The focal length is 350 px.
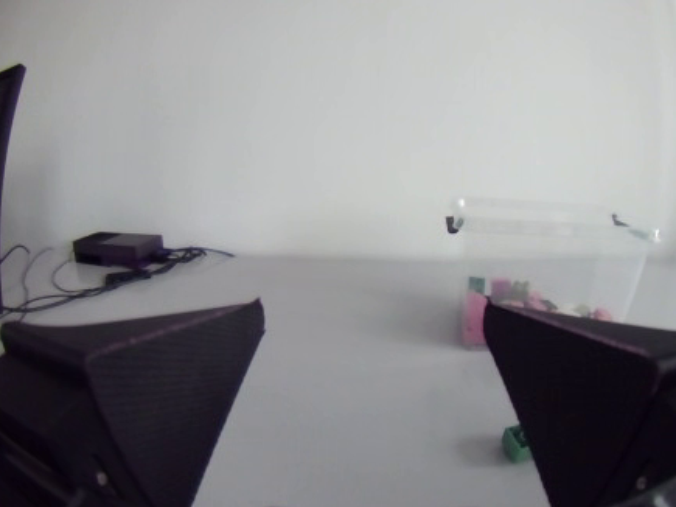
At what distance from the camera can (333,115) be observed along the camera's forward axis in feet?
2.411

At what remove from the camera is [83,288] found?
593 mm

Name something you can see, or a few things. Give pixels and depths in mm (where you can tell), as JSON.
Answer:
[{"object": "green brick", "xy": [513, 444], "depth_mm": 241}, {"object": "container", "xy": [550, 220]}, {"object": "black box", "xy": [117, 248], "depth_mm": 709}]

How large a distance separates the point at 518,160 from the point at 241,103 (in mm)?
660

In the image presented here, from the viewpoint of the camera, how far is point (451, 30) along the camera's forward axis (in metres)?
0.648

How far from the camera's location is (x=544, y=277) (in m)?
0.367

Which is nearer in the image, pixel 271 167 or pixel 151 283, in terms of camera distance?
pixel 151 283

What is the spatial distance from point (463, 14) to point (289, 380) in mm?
805

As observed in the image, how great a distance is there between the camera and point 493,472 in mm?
236

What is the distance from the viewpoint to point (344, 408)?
13.28 inches

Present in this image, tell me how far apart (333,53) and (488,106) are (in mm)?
373

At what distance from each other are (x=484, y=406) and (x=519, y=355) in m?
0.295

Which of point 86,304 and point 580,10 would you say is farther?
point 580,10

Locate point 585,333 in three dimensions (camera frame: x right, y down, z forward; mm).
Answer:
(47, 17, 55)

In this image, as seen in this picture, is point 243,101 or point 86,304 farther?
point 243,101

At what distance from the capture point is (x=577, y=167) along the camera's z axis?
0.702 meters

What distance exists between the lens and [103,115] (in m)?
0.784

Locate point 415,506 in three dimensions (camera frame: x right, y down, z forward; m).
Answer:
(0.053, 0.196, 0.215)
